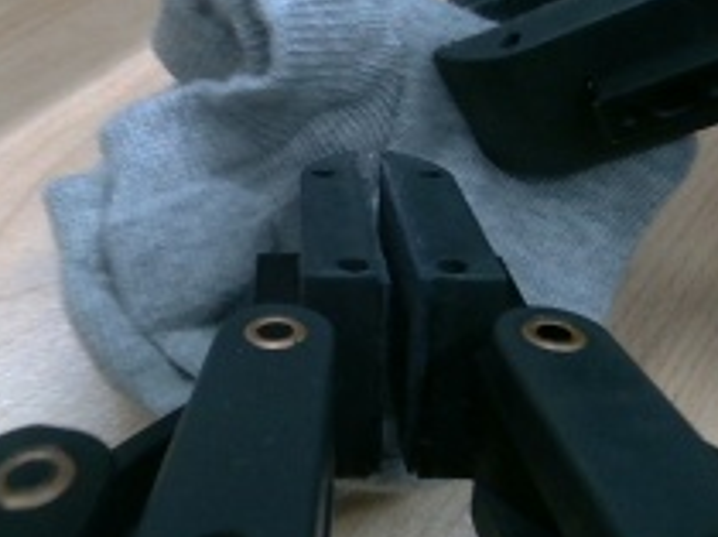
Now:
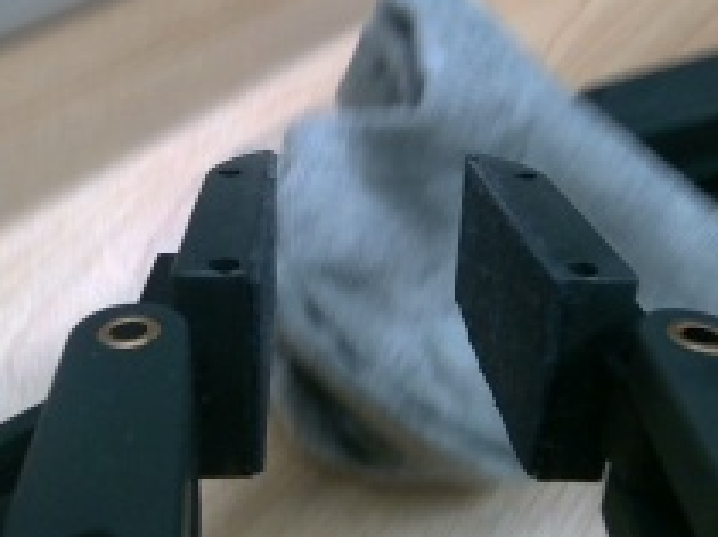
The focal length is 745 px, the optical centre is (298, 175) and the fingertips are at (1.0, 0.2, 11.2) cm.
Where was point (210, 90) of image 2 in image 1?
[75, 66]
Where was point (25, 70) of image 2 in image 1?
out of view
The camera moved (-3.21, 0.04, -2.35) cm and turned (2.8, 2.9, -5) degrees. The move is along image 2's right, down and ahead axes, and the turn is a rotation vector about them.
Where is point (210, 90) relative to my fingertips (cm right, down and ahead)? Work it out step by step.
In image 1: (75, 66)
Lens distortion: small
Corrected for the turn = (75, 66) rotated by (-2.8, -2.9, 5) degrees = (44, 81)
Disparity in x = 44 - 210 = -166 px
Pixels from centre = 44 - 298 = -254 px
Depth = (focal length · move right - pixels from centre · move ahead) / disparity = (745 · (-3.21) - (-254) · (-2.35)) / (-166) = (-2391.45 - 596.9) / (-166) = -2988.35 / (-166) = 18.0 cm
Right of the camera = (x - centre x) · depth / focal length = (210 - 298) · 18.0 / 745 = -2.1 cm
Down from the camera = (y - centre y) · depth / focal length = (90 - 175) · 18.0 / 745 = -2.1 cm
Offset = (right, down, depth) - fingertips = (-2.1, -2.1, 18.0) - (1.0, 0.2, 11.2) = (-3.1, -2.3, 6.8) cm
Would the fingertips close on that exact spot? no
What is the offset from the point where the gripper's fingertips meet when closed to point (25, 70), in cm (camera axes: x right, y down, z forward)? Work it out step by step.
In image 1: out of view, so can't triangulate
Estimated depth ≈ 17.2 cm
Right of the camera = (x - centre x) · depth / focal length = (25 - 298) · 17.2 / 745 = -6.3 cm
Down from the camera = (y - centre y) · depth / focal length = (70 - 175) · 17.2 / 745 = -2.4 cm
Offset = (right, down, depth) - fingertips = (-6.3, -2.4, 17.2) - (1.0, 0.2, 11.2) = (-7.3, -2.6, 6.0) cm
Would the fingertips close on that exact spot? no
